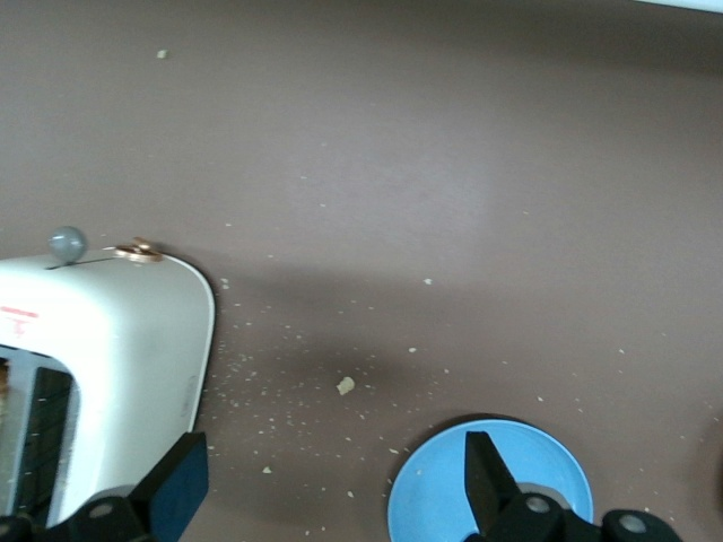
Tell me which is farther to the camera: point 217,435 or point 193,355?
point 217,435

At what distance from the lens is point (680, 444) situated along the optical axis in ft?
1.426

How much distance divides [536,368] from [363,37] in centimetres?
35.7

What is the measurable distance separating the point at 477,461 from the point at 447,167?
0.326 meters

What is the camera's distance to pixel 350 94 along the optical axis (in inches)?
16.06

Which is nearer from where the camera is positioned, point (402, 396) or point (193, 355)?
point (193, 355)

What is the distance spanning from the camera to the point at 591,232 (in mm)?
416

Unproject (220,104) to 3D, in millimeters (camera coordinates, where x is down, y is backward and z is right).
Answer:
(-162, -411, -136)

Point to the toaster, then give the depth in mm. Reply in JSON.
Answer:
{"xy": [114, 361], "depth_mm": 276}

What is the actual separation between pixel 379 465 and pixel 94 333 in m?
0.297

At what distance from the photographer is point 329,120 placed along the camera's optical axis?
41.1 centimetres

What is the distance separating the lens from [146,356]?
11.91 inches

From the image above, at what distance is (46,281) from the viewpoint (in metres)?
0.272

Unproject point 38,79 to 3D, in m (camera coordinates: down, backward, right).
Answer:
(-0.186, -0.412, -0.309)

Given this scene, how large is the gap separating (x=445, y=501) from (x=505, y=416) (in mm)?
107

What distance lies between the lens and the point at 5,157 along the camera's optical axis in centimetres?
42.0

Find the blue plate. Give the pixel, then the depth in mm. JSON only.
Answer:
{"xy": [434, 503], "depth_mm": 441}

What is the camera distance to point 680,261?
0.417 meters
